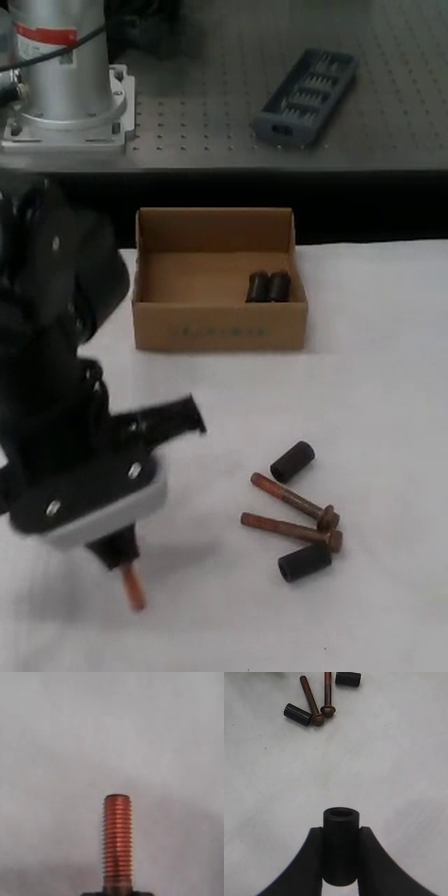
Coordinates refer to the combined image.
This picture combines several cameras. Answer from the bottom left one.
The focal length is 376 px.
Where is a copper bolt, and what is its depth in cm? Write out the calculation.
Pixel: (118, 840)
Opposite edges: (117, 794), (117, 887)
Size in pixels = 887 − 794 = 93 px
Actual size ≈ 2.7 cm
Distance = focal length × actual size / size in pixels = 376 × 2.7 / 93 = 10.9 cm
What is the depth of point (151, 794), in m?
0.14
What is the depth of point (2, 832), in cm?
15.1
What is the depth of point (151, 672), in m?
0.13
